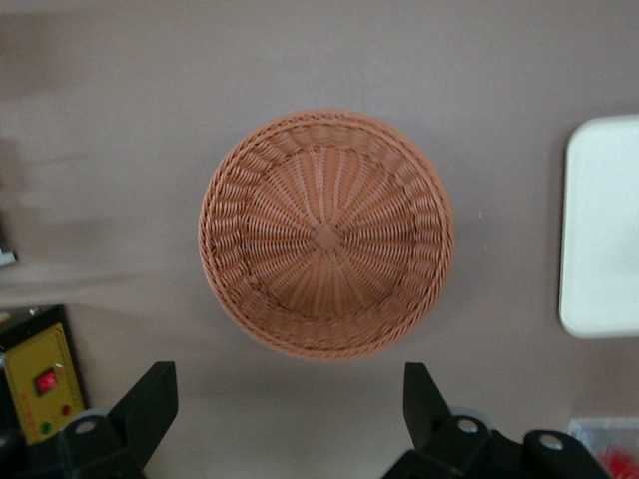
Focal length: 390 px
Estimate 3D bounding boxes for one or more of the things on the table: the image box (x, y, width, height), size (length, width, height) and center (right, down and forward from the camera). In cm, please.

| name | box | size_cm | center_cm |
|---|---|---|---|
| round wicker basket | [199, 110, 255, 250] | [28.2, 28.1, 5.8] | [0.7, -0.2, 47.0] |

